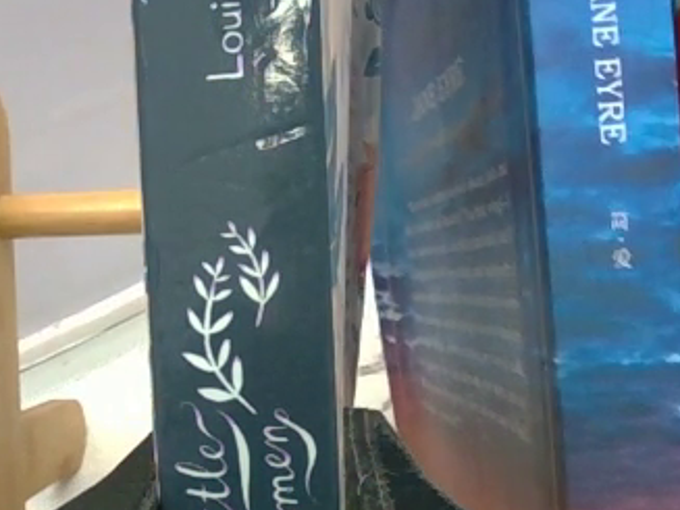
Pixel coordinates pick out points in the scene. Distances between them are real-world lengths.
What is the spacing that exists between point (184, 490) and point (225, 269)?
0.026 meters

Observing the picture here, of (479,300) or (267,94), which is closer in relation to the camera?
(267,94)

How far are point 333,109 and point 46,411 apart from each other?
27.3 centimetres

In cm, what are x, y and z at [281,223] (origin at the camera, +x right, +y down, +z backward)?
(-0.6, -0.3, -10.0)

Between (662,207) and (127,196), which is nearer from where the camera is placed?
(662,207)

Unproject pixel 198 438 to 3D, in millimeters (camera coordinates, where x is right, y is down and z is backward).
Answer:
(-16, 21, -101)

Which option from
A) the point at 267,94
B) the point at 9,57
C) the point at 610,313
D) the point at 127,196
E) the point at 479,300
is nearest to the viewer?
the point at 267,94

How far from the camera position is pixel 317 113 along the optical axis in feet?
0.330

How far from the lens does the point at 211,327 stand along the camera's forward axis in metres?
0.100

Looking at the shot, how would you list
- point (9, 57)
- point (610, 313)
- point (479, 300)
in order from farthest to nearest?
point (9, 57)
point (479, 300)
point (610, 313)

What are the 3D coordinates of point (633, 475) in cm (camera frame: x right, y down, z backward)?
(4.8, 3.6, -14.6)

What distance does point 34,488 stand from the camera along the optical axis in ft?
1.046

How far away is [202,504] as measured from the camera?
101mm

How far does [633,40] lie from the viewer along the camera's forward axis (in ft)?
0.487

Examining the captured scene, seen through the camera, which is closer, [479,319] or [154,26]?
[154,26]

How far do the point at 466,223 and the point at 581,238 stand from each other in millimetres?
48

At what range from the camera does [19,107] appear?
36.3 centimetres

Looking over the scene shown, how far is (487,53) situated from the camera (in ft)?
0.551

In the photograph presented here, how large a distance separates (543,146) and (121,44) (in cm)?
26.7

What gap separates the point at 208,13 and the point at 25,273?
0.345m

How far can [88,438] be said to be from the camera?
382 mm

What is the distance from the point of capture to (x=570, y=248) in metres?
0.147

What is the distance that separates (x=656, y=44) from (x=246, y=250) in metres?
0.085
